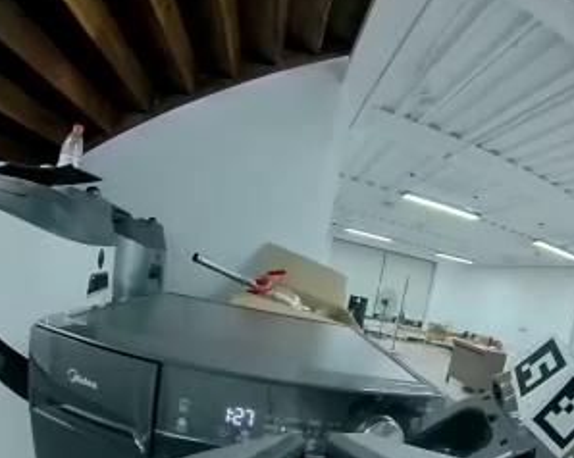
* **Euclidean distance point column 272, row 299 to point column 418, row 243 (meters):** 4.48
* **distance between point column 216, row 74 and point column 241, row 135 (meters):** 0.41
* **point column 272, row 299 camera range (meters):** 1.13
